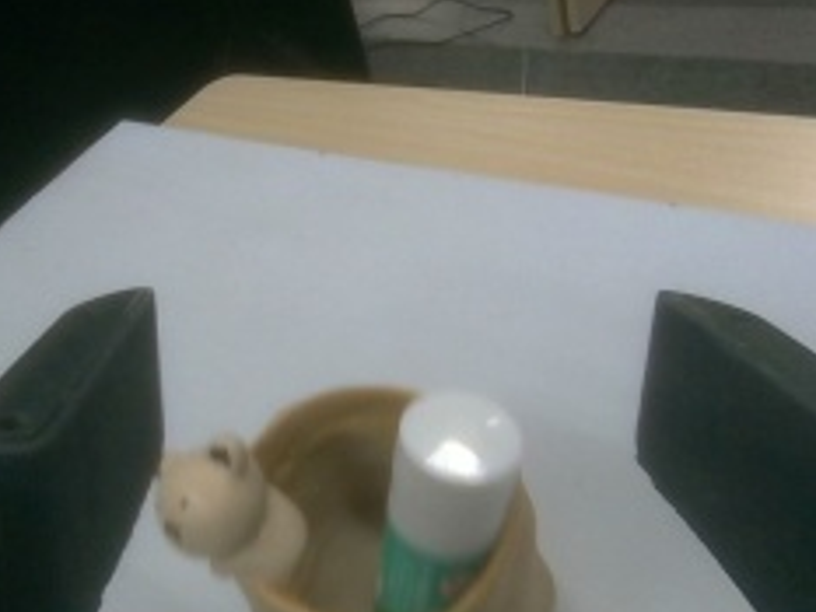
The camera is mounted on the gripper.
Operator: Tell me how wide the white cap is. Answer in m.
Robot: To fit around the white cap, the fingers should spread 0.025 m.
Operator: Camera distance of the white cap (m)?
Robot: The white cap appears at a camera distance of 0.158 m.
